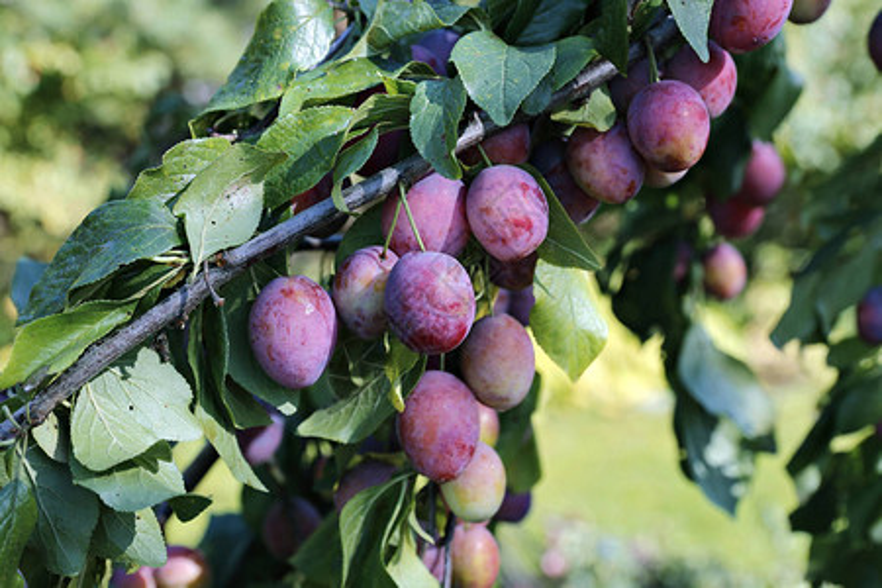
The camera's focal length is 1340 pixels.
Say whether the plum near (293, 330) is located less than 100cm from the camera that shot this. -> yes
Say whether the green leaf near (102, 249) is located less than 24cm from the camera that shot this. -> no
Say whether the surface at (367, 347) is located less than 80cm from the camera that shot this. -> yes
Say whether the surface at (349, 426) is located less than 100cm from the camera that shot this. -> yes
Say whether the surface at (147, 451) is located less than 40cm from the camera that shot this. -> no
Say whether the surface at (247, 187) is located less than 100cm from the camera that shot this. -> yes
